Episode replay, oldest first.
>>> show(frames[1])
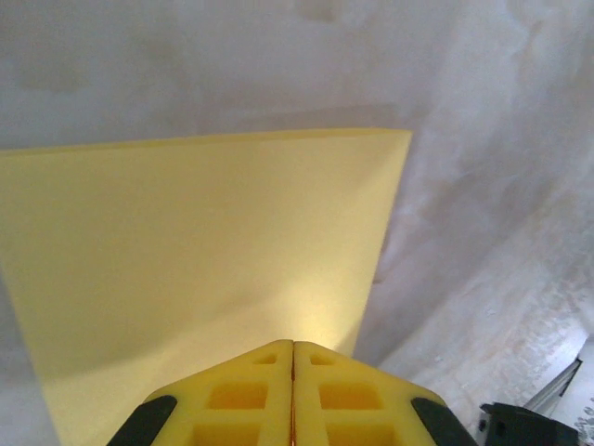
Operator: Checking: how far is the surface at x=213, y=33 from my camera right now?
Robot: 7.1 cm or so.
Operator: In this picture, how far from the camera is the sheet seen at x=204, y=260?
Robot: I'd estimate 8.9 cm.
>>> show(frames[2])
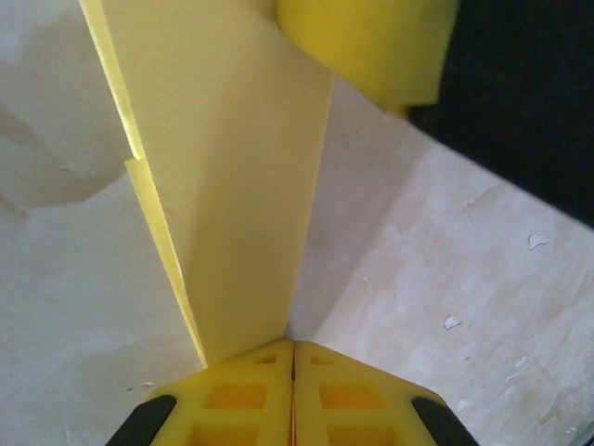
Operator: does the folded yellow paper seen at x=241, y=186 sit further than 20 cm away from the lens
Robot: No.
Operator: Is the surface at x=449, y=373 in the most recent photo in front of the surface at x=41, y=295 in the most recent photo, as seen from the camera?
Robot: No.
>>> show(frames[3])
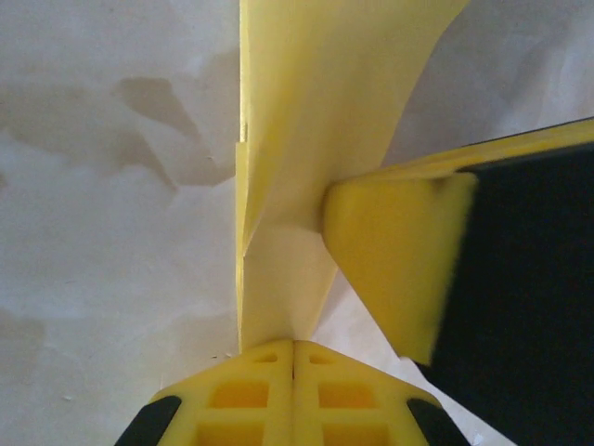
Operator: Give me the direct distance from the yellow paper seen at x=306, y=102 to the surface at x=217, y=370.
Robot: roughly 5.8 cm
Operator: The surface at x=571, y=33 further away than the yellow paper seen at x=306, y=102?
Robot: Yes.
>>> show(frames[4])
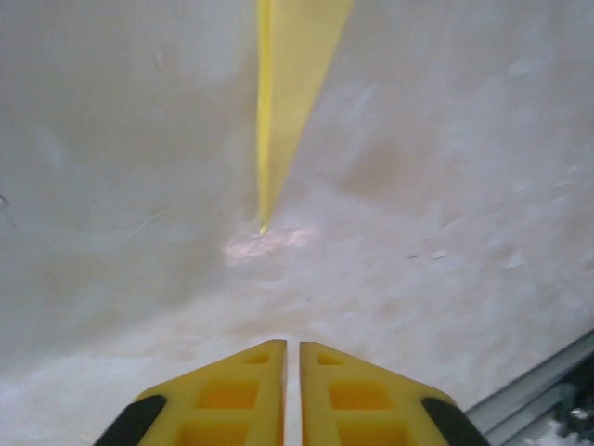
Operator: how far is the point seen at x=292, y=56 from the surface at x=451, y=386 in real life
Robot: I get 19.4 cm.
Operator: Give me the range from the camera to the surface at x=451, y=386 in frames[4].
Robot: 20.4 cm.
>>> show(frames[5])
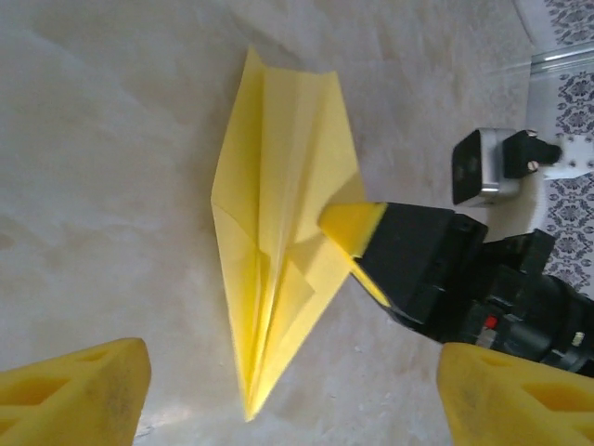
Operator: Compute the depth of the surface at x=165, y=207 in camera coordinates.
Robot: The depth is 17.5 cm.
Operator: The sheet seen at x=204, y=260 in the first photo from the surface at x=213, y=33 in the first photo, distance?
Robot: Best guess: 5.0 cm.
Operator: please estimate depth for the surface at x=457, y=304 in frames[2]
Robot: That's 13.0 cm.
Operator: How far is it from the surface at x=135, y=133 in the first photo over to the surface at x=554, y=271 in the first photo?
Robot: approx 32.7 cm
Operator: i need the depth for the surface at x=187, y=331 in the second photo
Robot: I'd estimate 7.7 cm.
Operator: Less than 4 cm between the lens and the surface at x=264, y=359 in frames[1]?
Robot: No.
